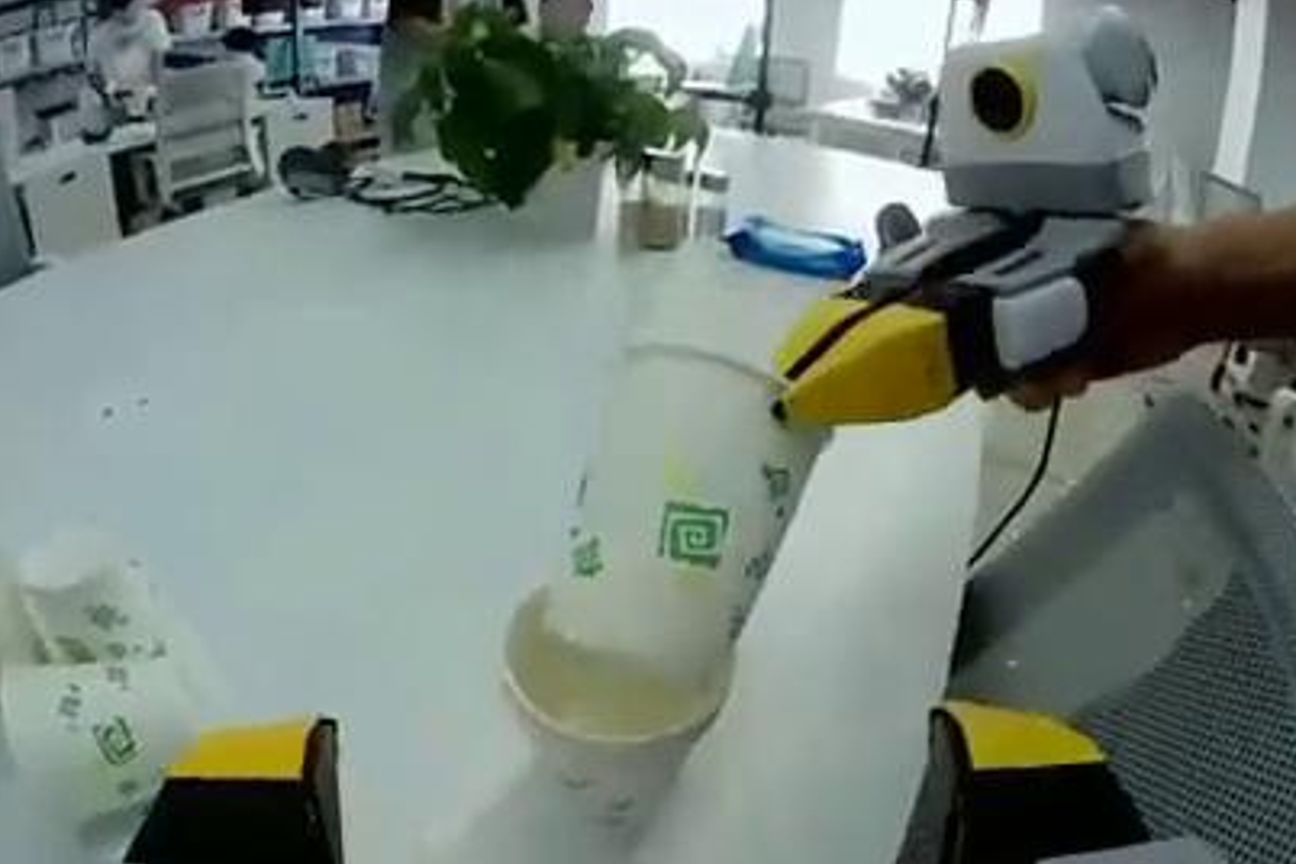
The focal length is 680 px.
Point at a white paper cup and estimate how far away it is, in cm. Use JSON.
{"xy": [694, 481], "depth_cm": 17.6}
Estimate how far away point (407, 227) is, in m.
0.90
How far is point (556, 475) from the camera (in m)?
0.44
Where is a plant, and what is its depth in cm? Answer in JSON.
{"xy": [523, 104], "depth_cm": 71.2}
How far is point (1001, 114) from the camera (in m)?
0.20
